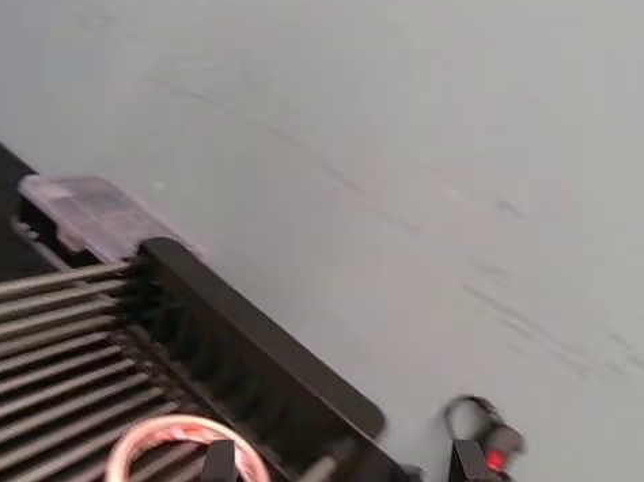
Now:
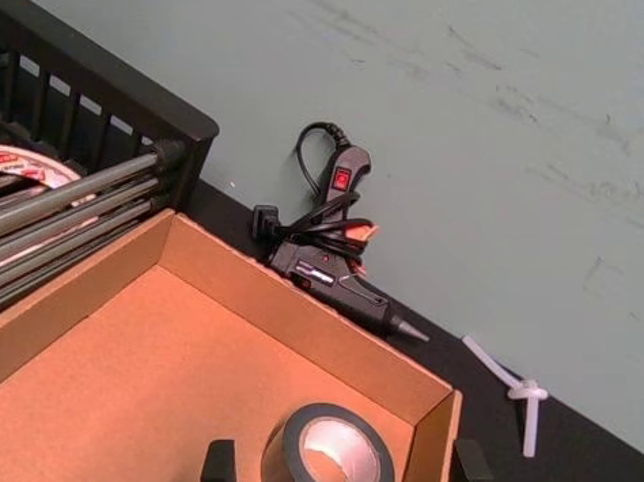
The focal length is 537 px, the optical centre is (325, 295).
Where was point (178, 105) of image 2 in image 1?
[352, 396]
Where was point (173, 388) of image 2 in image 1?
out of view
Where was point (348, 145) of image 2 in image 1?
[501, 425]
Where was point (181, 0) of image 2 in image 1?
[350, 275]
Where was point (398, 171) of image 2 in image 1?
[552, 453]
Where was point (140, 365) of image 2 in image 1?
out of view
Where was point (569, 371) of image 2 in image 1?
out of view
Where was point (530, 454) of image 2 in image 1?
out of view
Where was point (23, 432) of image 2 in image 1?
out of view
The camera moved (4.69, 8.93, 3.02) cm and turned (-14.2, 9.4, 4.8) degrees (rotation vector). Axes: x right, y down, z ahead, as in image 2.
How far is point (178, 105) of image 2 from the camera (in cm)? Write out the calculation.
In image 1: (352, 396)
Lens distortion: small
Corrected for the turn = (352, 396) rotated by (14.2, -9.4, -4.8) degrees = (266, 263)
Shift in y = 263 - 105 = 158 px
Pixels from centre = 263 - 295 = -32 px
Depth = (focal length * move down - pixels from centre * move ahead) / shift = (537 * 8.93 - (-32) * 3.02) / 158 = (4795.41 - (-96.64)) / 158 = 4892.05 / 158 = 31.0 cm
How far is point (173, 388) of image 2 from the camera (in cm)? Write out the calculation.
In image 1: out of view, so can't triangulate
Depth: about 27.1 cm
